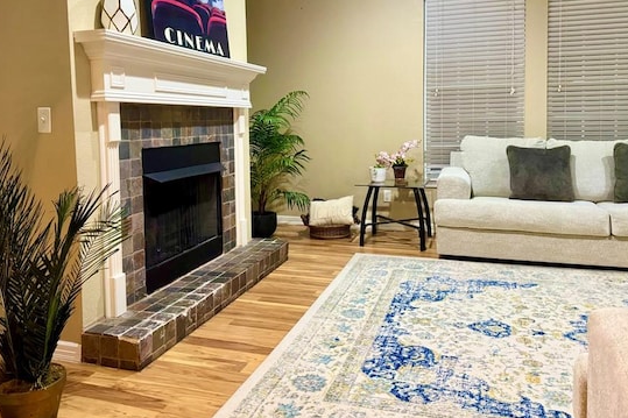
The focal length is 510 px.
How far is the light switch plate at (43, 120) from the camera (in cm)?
230.1
